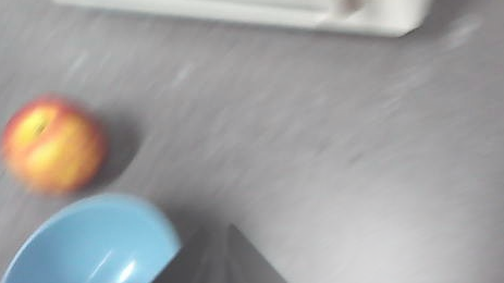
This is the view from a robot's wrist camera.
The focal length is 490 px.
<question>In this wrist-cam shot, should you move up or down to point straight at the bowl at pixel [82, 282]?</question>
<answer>Down</answer>
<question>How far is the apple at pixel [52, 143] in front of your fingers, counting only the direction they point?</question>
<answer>21.4 centimetres</answer>
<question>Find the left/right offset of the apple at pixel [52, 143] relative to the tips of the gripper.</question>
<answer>11.5 centimetres to the left</answer>
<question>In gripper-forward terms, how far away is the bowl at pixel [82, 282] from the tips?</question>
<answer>16.4 centimetres</answer>
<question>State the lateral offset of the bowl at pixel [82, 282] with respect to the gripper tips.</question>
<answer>8.9 centimetres to the left</answer>
